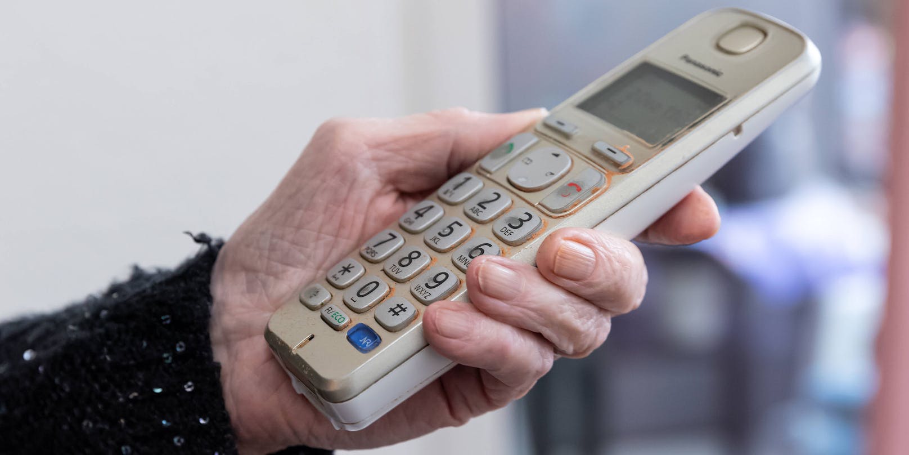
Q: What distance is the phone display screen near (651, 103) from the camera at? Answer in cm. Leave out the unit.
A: 32.2
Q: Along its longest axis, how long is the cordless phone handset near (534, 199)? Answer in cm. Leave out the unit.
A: 15.5
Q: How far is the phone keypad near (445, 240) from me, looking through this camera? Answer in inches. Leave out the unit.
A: 11.9
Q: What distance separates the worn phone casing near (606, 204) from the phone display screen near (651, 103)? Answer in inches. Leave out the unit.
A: 1.5
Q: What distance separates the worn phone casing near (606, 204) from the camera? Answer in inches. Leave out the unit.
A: 11.8
